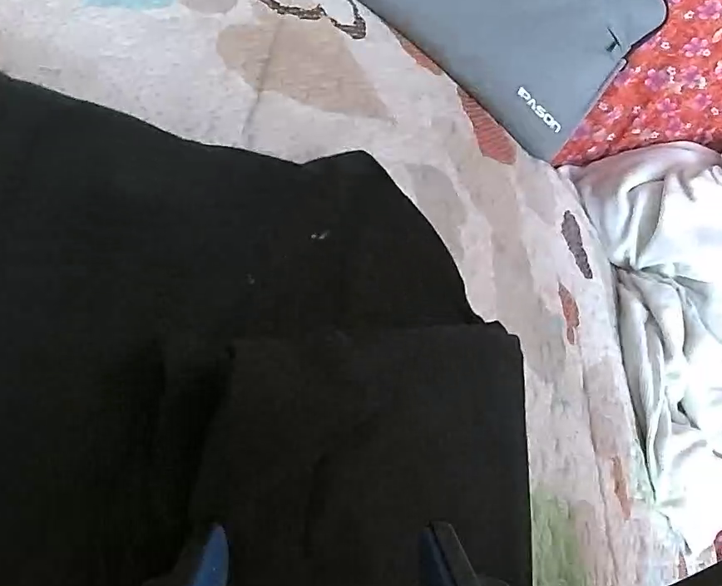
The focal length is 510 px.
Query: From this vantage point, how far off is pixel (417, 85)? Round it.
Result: The camera is 0.38 metres from pixel (417, 85).
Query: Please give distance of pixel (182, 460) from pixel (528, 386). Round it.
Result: Roughly 0.24 metres in a straight line.
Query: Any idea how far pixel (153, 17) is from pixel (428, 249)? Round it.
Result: 0.18 metres
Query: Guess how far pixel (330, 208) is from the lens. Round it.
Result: Looks like 0.20 metres.
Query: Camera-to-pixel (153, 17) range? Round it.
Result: I'd say 0.22 metres.
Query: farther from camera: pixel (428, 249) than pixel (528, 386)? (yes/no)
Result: no
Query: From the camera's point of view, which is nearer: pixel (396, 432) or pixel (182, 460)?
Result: Pixel (182, 460) is the nearer one.
